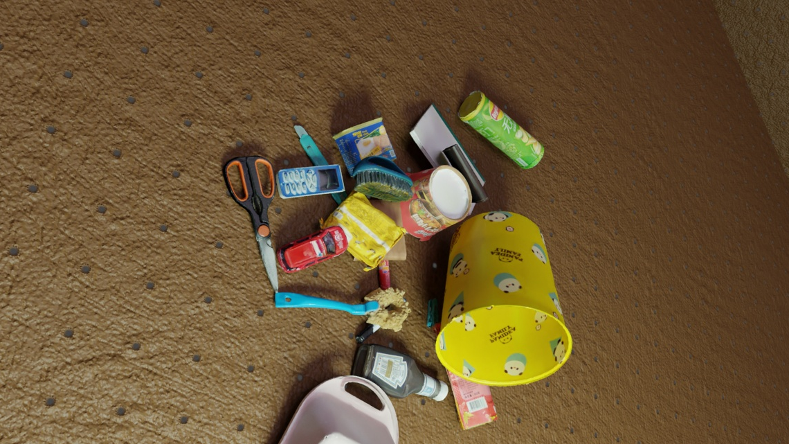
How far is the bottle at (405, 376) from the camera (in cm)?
113.0
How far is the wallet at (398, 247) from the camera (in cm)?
115.7
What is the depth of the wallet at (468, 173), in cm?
123.7
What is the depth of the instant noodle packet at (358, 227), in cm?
111.4
